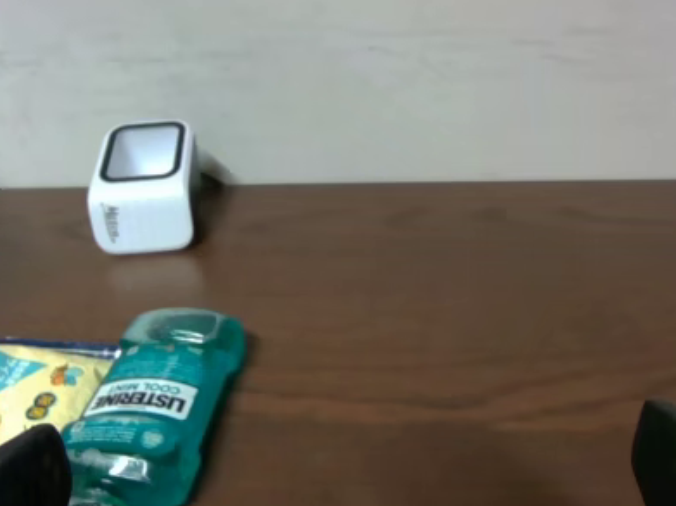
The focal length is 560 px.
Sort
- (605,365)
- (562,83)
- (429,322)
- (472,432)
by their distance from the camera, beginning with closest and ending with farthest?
1. (472,432)
2. (605,365)
3. (429,322)
4. (562,83)

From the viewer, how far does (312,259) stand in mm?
478

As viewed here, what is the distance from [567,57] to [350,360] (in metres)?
0.364

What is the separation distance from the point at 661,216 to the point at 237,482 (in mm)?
440

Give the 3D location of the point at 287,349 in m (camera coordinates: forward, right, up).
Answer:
(0.378, -0.034, -0.065)

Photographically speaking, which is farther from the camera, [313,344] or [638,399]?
[313,344]

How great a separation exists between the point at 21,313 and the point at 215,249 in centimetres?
16.1

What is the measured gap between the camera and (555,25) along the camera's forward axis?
51.2cm

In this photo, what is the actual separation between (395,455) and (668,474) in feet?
0.743

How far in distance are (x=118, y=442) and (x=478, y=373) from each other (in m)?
0.210

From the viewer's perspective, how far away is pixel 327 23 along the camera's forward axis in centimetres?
53.2

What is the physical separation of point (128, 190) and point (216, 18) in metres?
0.195

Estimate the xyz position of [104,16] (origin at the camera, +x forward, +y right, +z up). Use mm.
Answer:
(549, -229, 232)

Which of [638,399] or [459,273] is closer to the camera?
[638,399]

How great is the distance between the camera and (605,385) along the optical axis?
0.333m

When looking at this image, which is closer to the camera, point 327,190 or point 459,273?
point 459,273

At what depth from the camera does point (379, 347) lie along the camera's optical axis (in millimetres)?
375

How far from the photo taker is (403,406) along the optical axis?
328 millimetres

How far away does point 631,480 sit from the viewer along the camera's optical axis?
27.7cm

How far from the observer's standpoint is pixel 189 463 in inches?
10.79

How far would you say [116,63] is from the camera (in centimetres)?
57.1

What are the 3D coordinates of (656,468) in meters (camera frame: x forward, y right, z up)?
(0.089, 0.051, -0.035)

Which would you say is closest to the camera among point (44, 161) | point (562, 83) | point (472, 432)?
point (472, 432)
